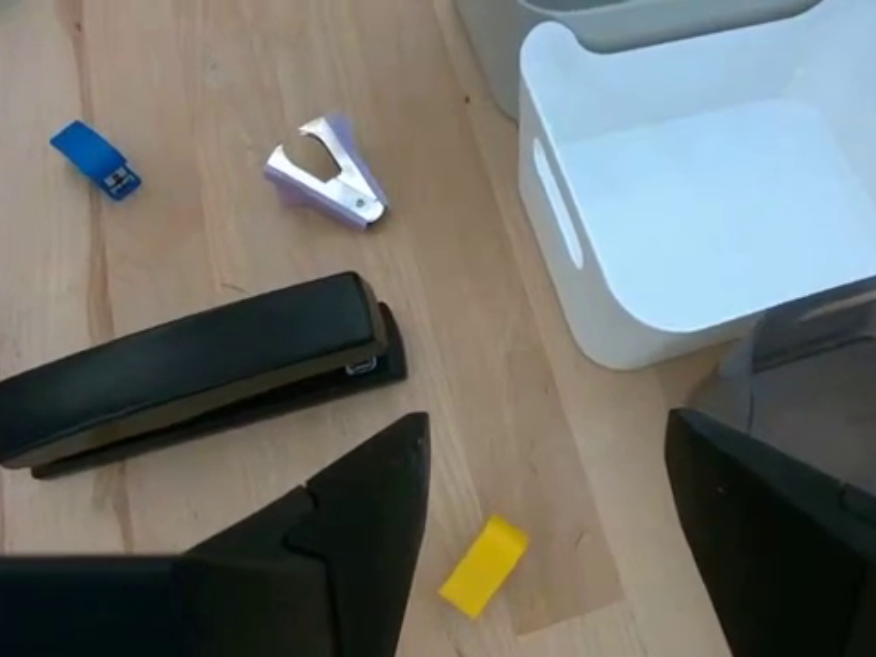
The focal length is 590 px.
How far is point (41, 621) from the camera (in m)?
0.035
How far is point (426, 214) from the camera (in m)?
0.291
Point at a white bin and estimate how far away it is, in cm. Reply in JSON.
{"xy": [761, 165], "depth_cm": 31.5}
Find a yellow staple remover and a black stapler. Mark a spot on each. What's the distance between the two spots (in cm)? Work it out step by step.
Yellow staple remover: at (486, 561), depth ≈ 22.3 cm
Black stapler: at (196, 395), depth ≈ 20.8 cm
Gap across the image ≈ 12.2 cm
Depth gap = 22.3 - 20.8 = 1.5 cm
Straight-line distance = √(gap across the image² + depth gap²) = √(12.2² + 1.5²) = 12.3 cm
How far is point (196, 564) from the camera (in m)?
0.036
